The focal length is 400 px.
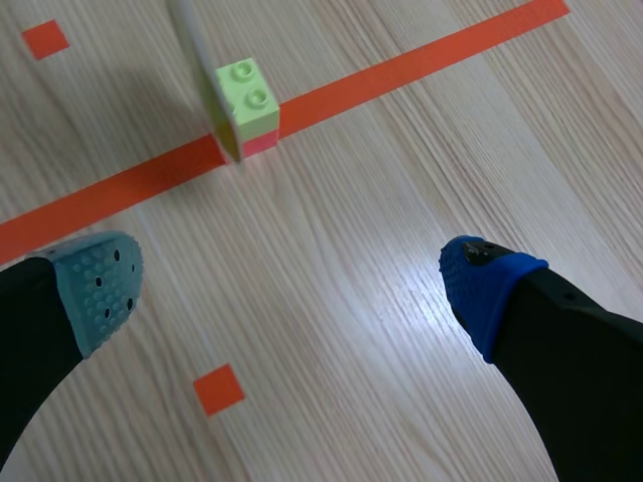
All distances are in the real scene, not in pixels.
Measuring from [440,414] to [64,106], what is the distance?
0.871 feet

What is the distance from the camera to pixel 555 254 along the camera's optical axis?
0.777 feet

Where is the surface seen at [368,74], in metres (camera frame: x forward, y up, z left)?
(0.247, 0.105, -0.030)

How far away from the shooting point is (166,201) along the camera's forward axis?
8.42 inches

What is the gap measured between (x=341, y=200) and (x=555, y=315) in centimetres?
16.0

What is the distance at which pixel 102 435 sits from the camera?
18.7 centimetres

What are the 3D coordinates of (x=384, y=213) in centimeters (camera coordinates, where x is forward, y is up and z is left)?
(22.8, 1.6, -3.7)

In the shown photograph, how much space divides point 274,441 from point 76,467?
9.1 cm

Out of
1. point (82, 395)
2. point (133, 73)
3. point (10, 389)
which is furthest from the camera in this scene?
point (133, 73)

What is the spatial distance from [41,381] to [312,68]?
0.21 m

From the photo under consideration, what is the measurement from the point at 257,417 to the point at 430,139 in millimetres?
187

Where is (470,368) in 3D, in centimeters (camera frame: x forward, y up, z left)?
(21.5, -7.1, -8.2)

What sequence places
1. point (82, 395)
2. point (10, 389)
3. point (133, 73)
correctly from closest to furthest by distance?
point (10, 389) → point (82, 395) → point (133, 73)

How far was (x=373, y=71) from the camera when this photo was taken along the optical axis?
247mm

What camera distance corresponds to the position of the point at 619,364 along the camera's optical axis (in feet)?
0.20

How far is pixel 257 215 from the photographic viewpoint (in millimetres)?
219

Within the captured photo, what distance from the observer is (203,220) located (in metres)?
0.21

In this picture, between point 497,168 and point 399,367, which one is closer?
point 399,367

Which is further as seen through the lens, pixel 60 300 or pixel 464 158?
pixel 464 158

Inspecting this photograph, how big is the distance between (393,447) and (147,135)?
0.21 metres

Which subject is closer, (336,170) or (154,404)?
(154,404)

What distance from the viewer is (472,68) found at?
0.26m

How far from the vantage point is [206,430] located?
0.632ft
